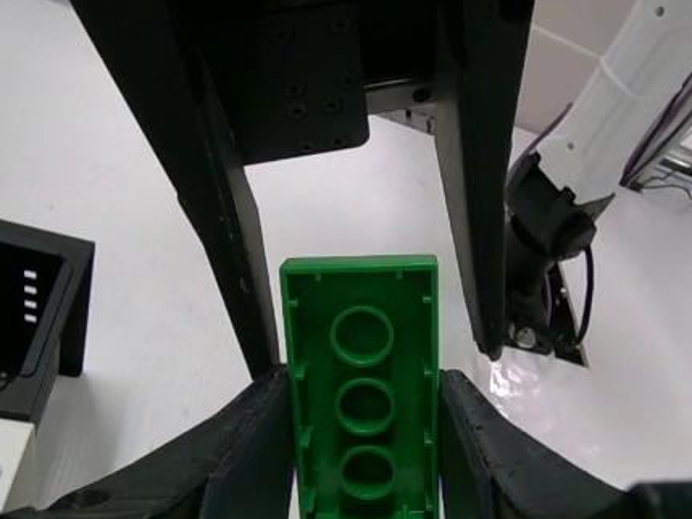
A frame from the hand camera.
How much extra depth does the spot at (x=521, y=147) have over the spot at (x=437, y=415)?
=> 0.713 metres
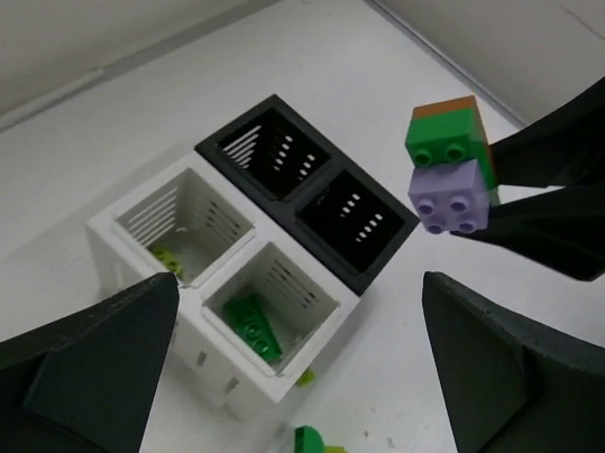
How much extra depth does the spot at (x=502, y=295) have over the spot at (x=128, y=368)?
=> 0.445 metres
